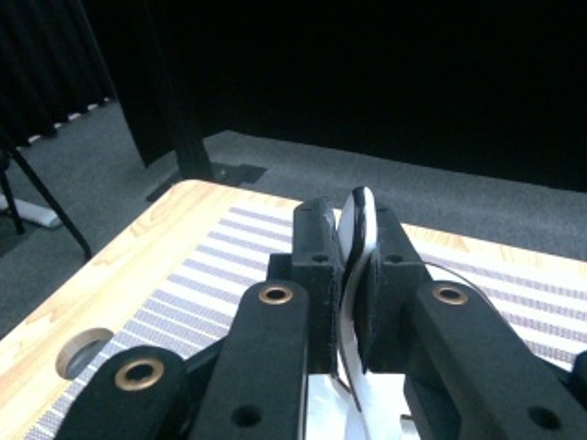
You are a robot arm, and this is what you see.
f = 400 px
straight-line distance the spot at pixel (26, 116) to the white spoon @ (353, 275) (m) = 2.35
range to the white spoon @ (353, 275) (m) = 0.09
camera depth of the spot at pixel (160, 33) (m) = 1.16
